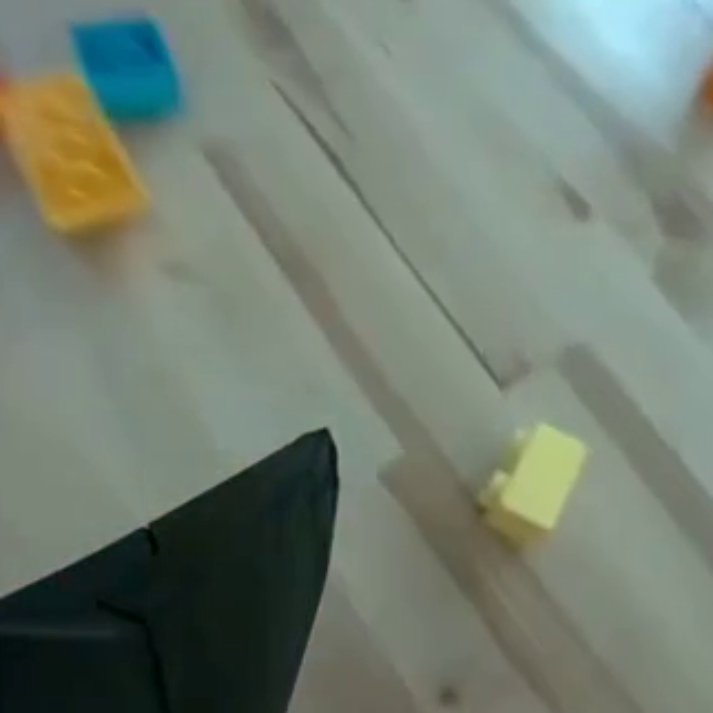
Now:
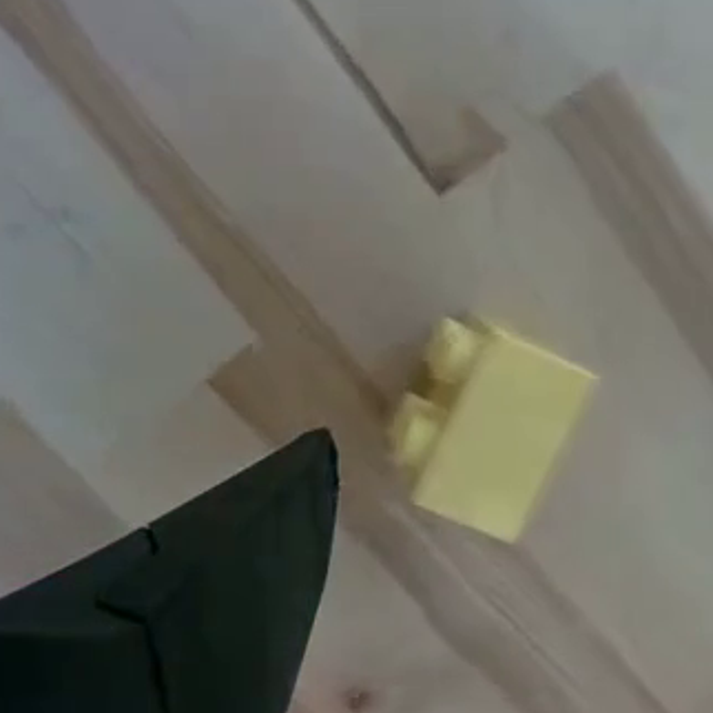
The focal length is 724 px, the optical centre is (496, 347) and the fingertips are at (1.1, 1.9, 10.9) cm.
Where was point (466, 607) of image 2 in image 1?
[519, 635]
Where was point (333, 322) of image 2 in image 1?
[448, 452]
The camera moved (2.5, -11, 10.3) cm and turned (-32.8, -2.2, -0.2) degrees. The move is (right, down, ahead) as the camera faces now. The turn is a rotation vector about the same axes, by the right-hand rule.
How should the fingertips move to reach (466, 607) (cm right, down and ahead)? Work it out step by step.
Match in image 1: (519, 635)
Lens distortion: small
Without the rotation = (519, 635) rotated by (32.8, 2.2, 0.2) degrees = (545, 205)
Disparity in y = 205 - 607 = -402 px
Pixels from centre = 205 - 347 = -142 px
Depth = (focal length * move down - pixels from centre * move ahead) / disparity = (724 * (-11) - (-142) * 10.3) / (-402) = (-7964 - (-1462.6)) / (-402) = -6501.4 / (-402) = 16.2 cm
Right of the camera = (x - centre x) * depth / focal length = (466 - 496) * 16.2 / 724 = -0.7 cm
Down from the camera = (y - centre y) * depth / focal length = (607 - 347) * 16.2 / 724 = 5.8 cm
From the fingertips = (right, down, depth) - fingertips = (-0.7, 5.8, 16.2) - (1.1, 1.9, 10.9) = (-1.8, 3.9, 5.3) cm
Between the fingers? no
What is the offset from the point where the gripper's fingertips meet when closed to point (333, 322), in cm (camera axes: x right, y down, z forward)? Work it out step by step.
Match in image 1: (448, 452)
Lens distortion: small
Without the rotation = (448, 452) rotated by (32.8, 2.2, 0.2) degrees = (474, 16)
Disparity in y = 16 - 322 = -306 px
Pixels from centre = 16 - 347 = -331 px
Depth = (focal length * move down - pixels from centre * move ahead) / disparity = (724 * (-11) - (-331) * 10.3) / (-306) = (-7964 - (-3409.3)) / (-306) = -4554.7 / (-306) = 14.9 cm
Right of the camera = (x - centre x) * depth / focal length = (333 - 496) * 14.9 / 724 = -3.4 cm
Down from the camera = (y - centre y) * depth / focal length = (322 - 347) * 14.9 / 724 = -0.5 cm
From the fingertips = (right, down, depth) - fingertips = (-3.4, -0.5, 14.9) - (1.1, 1.9, 10.9) = (-4.5, -2.4, 4.0) cm
Between the fingers? no
